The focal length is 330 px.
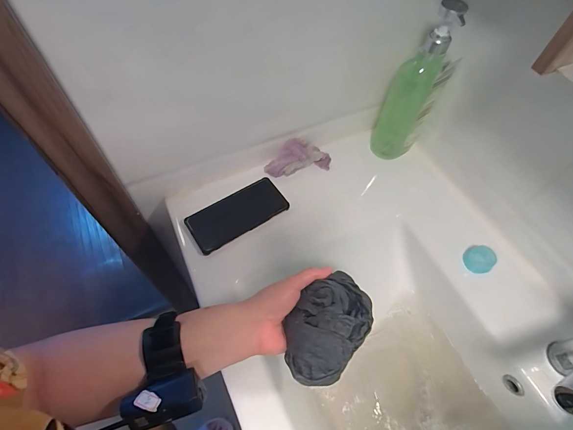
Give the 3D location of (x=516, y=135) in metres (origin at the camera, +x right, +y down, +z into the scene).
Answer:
(0.379, -0.131, 0.539)

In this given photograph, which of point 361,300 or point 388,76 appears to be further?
point 388,76

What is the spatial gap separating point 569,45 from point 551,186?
0.30m

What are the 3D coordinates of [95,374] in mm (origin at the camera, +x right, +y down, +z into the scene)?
(-180, 150, 309)

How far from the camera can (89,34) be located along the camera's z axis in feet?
1.08

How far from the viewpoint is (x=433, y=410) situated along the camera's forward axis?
0.53m

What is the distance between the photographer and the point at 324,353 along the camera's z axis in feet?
1.16

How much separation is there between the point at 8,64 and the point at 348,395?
611 mm

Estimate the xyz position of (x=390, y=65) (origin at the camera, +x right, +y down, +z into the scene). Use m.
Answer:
(0.185, -0.266, 0.584)

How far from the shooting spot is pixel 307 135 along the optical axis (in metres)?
0.63

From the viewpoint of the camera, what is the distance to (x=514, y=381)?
1.575 feet

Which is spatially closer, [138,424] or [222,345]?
[138,424]

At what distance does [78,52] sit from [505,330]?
0.69 metres

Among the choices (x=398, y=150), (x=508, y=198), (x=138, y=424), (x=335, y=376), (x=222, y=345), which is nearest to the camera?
(x=138, y=424)

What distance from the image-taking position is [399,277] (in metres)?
0.60

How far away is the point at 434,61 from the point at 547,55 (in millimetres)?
237

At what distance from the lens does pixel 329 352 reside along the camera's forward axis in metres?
0.35

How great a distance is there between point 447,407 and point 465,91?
0.52m

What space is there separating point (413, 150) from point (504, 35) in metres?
0.23

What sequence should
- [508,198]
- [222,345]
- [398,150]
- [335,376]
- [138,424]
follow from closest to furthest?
[138,424] → [222,345] → [335,376] → [508,198] → [398,150]

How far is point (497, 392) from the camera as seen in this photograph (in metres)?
0.53

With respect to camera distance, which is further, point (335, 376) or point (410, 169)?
point (410, 169)

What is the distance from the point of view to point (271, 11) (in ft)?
1.47
